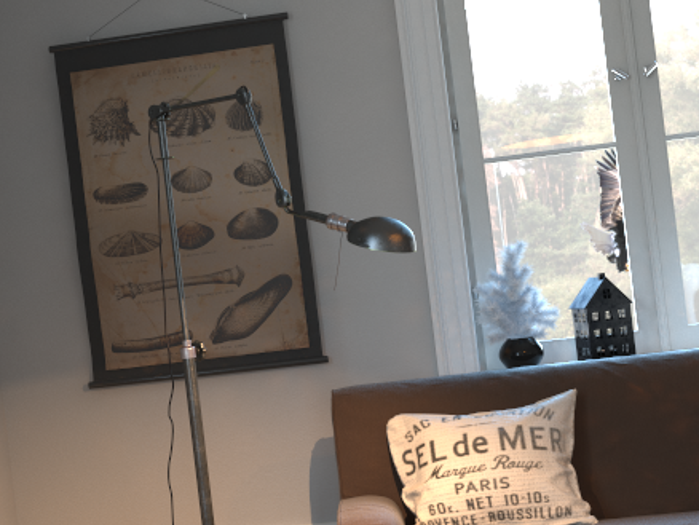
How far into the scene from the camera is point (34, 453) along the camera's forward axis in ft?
15.1

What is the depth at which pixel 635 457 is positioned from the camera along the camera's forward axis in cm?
394

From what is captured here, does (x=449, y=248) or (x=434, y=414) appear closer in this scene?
(x=434, y=414)

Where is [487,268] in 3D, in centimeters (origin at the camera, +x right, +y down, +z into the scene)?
(44, 2, 465)

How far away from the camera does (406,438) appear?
3884mm

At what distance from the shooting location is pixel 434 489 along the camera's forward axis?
12.3ft

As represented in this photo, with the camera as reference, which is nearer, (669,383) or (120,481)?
(669,383)

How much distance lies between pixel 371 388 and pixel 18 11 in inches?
69.5

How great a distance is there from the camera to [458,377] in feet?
13.3

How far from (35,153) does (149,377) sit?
0.83m

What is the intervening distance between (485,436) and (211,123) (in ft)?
4.74

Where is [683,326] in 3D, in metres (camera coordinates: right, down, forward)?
(1.05, 0.20, 4.64)

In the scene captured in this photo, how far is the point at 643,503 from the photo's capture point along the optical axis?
12.9 feet

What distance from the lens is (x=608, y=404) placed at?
13.0 feet

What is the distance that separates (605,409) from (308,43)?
5.02ft

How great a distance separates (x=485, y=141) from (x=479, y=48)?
299 millimetres

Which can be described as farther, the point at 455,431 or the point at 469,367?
the point at 469,367

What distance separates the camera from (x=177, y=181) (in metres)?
4.58

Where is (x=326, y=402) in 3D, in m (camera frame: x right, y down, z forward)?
(-0.08, 0.46, 4.61)

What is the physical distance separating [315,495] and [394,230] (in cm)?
173

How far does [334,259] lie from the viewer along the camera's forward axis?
461 centimetres
